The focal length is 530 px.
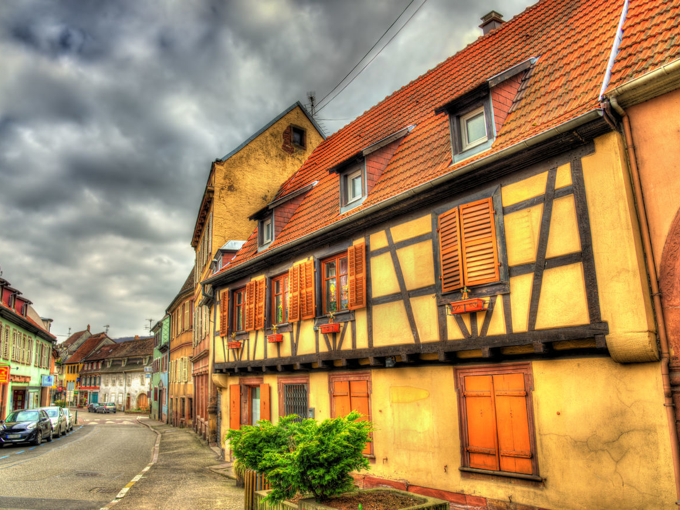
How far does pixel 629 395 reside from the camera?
21.5ft

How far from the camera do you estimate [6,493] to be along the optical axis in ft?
35.2

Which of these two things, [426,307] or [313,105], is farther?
[313,105]

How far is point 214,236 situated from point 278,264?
23.8 feet

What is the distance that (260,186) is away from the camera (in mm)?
20912

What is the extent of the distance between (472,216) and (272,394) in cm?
771

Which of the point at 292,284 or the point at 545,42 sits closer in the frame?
the point at 545,42

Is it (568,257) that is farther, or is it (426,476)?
(426,476)

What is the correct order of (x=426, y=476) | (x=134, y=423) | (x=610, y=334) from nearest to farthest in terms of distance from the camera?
(x=610, y=334)
(x=426, y=476)
(x=134, y=423)

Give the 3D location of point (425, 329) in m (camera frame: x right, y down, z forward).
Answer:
(1.43, 1.25, 8.93)

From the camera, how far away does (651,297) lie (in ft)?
21.4

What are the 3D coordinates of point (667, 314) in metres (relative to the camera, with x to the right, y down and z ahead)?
(3.90, 0.71, 6.37)

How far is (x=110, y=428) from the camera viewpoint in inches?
1346

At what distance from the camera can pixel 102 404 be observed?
6310 cm

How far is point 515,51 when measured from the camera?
1091 cm

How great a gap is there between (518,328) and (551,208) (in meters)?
1.76

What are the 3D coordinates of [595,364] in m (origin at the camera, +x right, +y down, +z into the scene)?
(3.33, 1.42, 6.96)

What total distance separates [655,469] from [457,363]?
3.11 metres

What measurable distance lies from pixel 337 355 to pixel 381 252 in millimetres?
2314

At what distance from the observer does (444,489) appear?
8624 mm

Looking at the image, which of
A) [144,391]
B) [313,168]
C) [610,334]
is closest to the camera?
[610,334]

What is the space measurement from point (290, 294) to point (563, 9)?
834 cm

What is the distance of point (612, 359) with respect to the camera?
6.72 metres
